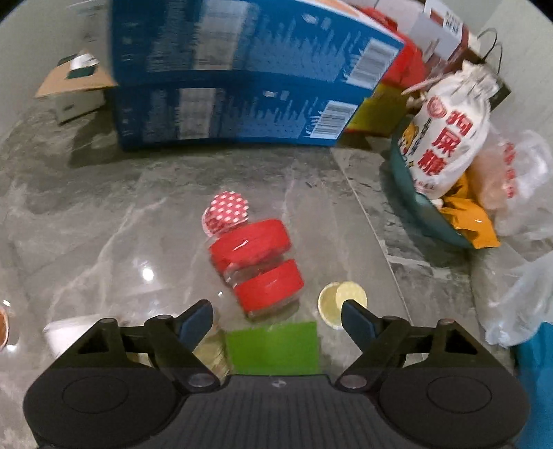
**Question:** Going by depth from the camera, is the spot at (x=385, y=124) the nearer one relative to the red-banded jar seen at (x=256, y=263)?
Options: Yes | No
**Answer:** No

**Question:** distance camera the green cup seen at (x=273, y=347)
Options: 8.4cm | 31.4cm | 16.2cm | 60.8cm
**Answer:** 16.2cm

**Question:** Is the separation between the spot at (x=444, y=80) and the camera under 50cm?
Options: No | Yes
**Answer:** Yes

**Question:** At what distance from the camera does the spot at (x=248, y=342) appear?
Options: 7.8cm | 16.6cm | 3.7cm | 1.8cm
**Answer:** 16.6cm

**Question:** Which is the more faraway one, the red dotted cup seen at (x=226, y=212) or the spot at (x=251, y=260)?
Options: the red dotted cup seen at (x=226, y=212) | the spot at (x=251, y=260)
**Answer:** the red dotted cup seen at (x=226, y=212)

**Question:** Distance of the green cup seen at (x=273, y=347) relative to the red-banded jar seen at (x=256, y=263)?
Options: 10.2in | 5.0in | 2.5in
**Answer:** 2.5in

